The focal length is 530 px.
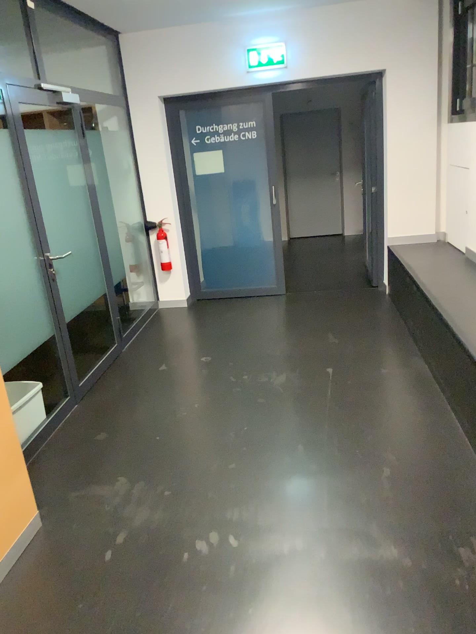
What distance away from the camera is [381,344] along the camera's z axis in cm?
399

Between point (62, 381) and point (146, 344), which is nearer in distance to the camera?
point (62, 381)

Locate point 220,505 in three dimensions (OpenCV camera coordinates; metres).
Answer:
(-0.07, 0.89, 2.40)

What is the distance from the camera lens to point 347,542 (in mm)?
2111

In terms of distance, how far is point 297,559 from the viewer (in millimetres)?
2047

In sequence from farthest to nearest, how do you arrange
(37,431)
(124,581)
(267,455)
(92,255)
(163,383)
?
(92,255) > (163,383) > (37,431) > (267,455) > (124,581)

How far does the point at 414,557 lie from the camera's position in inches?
78.8

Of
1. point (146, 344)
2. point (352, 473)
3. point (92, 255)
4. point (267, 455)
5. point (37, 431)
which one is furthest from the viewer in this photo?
point (146, 344)

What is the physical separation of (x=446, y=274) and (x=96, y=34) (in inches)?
136

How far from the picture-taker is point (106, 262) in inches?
168

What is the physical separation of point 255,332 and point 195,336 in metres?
0.52

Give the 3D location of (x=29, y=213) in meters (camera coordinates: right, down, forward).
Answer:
(-1.19, -0.56, 3.01)

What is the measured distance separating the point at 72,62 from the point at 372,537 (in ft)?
12.1

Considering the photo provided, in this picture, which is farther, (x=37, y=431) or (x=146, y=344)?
(x=146, y=344)

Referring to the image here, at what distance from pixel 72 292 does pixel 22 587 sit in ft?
6.65

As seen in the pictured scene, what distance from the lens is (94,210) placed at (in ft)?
13.5

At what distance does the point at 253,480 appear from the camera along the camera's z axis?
2561 millimetres

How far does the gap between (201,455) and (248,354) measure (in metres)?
1.39

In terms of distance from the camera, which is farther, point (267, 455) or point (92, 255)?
point (92, 255)

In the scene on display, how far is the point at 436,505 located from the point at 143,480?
138 centimetres

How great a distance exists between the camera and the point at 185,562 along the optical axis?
6.84ft

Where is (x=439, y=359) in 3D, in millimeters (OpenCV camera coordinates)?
(1250, 304, 3254)

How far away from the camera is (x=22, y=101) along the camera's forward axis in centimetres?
306
